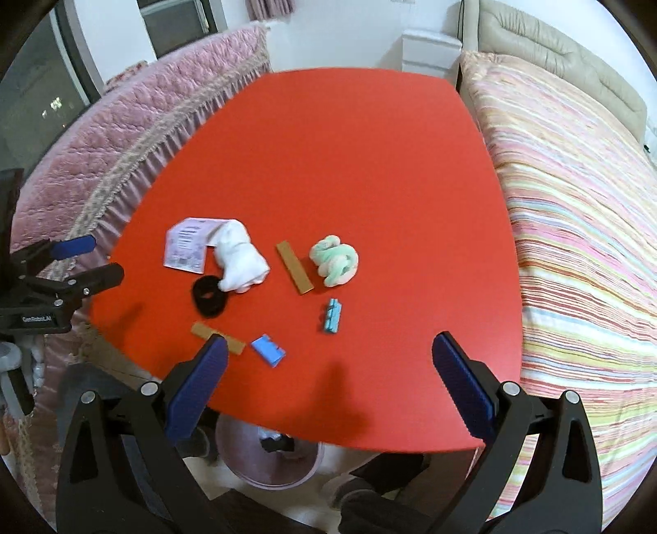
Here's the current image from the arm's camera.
The point at (173, 294) appears at a camera distance of 23.3 centimetres.
The camera is separated from the point at (347, 238) by 24.4 centimetres.
In camera coordinates, the point at (450, 344) has a depth of 9.5 centimetres.
The camera is separated from the point at (395, 443) by 15.2 centimetres.
